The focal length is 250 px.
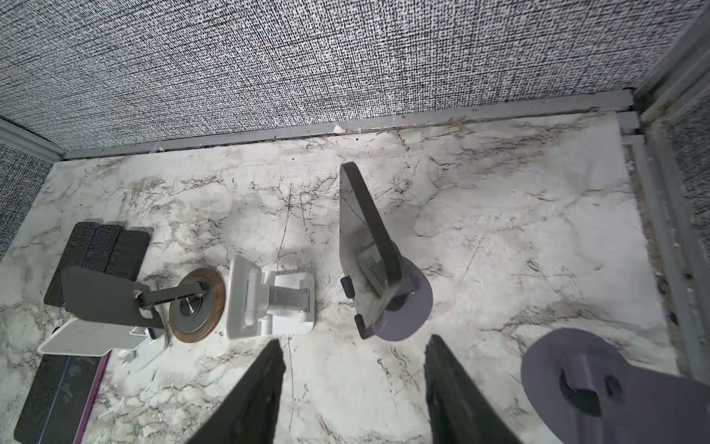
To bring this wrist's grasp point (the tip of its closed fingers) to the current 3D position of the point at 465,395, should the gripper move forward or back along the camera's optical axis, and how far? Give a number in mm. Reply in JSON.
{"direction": "back", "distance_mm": 28}

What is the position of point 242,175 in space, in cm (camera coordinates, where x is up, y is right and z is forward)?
(5.8, -16.9, 41.5)

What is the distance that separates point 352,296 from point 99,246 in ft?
1.66

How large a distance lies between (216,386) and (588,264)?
1.400 feet

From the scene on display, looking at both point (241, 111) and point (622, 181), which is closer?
point (622, 181)

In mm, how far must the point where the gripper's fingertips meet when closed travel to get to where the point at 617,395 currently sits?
195

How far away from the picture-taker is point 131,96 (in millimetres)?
454

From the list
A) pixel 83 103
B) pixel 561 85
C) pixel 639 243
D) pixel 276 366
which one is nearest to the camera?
pixel 276 366

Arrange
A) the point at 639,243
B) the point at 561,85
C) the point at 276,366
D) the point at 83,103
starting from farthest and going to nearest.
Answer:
the point at 83,103 → the point at 561,85 → the point at 639,243 → the point at 276,366

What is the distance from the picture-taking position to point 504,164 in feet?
0.95

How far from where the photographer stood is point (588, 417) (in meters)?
0.17

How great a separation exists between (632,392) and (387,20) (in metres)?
0.35

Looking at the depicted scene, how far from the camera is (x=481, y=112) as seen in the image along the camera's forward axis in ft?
1.09

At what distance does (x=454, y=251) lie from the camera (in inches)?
10.84

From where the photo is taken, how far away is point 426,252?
0.28 meters

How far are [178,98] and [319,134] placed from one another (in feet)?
0.86

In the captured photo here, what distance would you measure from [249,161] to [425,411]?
0.40m

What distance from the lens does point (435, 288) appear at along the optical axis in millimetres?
269

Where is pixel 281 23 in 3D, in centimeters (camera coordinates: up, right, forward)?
(21.0, -7.4, 29.6)

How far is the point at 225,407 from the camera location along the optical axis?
2.52 inches

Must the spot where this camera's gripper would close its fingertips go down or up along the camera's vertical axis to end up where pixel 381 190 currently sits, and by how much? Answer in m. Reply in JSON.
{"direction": "up", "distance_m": 0.078}

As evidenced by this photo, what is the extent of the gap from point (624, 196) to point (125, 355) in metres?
0.64

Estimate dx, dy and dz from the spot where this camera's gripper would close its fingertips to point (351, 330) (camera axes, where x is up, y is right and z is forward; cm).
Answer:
(-7.5, 0.9, 18.7)

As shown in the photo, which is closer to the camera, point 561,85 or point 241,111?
point 561,85

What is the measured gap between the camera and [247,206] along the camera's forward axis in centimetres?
39.0

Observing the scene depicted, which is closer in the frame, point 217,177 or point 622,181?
point 622,181

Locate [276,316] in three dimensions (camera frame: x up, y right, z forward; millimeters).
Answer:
(-119, -83, 304)
